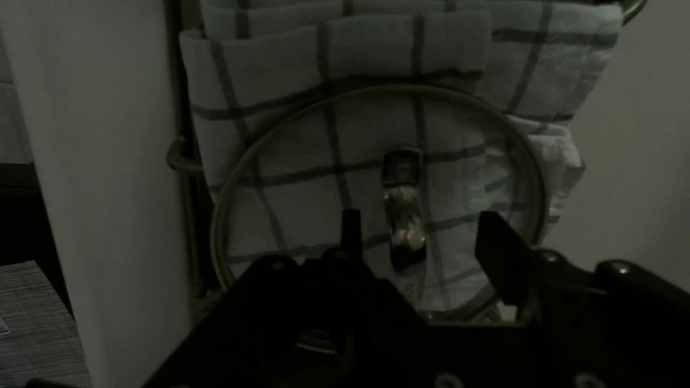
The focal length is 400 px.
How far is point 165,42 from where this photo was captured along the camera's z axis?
19.6cm

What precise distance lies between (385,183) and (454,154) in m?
0.035

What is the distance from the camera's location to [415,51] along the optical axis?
148 mm

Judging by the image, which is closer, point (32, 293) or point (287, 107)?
point (287, 107)

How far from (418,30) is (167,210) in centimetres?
17.9

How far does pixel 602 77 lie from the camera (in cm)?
23.1

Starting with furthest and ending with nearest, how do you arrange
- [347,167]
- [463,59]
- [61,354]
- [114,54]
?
[61,354], [114,54], [347,167], [463,59]

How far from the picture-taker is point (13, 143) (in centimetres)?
111.4

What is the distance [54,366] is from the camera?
0.506 meters

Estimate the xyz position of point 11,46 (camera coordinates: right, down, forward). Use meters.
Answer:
(-0.160, -0.071, 0.188)

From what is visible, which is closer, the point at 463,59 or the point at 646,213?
the point at 463,59

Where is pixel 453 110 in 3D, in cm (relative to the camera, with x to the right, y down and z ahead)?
(4.4, -3.5, 16.4)

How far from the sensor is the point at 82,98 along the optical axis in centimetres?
20.4

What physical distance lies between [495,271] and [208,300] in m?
0.170

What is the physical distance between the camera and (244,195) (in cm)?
17.4

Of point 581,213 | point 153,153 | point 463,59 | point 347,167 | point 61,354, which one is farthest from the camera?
point 61,354

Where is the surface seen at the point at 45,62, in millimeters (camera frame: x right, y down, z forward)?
(-148, -65, 194)

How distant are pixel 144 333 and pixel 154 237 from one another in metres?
0.082

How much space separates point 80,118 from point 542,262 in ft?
0.743

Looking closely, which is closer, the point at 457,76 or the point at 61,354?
the point at 457,76

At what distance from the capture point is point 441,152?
0.171 m

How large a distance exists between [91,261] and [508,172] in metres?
0.249

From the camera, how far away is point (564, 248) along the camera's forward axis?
28.7 cm
